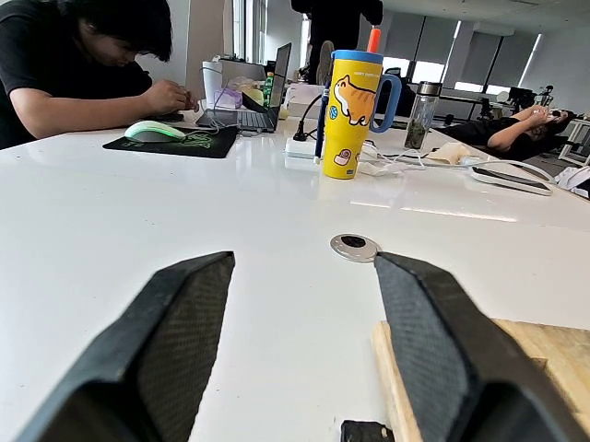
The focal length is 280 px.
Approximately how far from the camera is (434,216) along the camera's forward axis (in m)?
0.42

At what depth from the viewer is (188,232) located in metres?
0.31

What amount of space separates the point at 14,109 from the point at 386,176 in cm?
82.4

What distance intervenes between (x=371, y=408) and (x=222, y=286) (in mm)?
126

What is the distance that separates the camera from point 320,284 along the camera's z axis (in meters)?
0.25

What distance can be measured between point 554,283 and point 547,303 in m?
0.05

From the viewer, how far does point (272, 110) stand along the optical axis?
1.01 m

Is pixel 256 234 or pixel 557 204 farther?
pixel 557 204

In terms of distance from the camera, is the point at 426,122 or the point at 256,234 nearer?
the point at 256,234

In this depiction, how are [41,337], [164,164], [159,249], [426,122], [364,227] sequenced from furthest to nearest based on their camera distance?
[426,122] → [164,164] → [364,227] → [159,249] → [41,337]

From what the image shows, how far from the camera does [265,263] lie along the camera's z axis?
0.893 feet

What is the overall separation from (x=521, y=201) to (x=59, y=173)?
0.79m

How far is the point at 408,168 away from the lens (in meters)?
0.66

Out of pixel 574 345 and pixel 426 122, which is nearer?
pixel 574 345

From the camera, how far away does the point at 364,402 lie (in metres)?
0.16

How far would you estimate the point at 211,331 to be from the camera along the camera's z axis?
3.17 inches

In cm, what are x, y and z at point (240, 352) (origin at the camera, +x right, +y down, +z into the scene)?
(-4.0, 7.3, 18.3)

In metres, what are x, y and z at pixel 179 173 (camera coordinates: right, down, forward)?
(-0.205, -0.114, 0.470)

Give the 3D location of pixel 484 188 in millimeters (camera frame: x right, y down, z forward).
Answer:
(381, -110, 584)

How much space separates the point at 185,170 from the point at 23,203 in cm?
21.7

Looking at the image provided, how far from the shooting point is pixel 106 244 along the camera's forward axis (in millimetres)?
272

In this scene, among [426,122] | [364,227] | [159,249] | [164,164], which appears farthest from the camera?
[426,122]

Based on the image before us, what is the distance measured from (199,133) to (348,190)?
489 mm
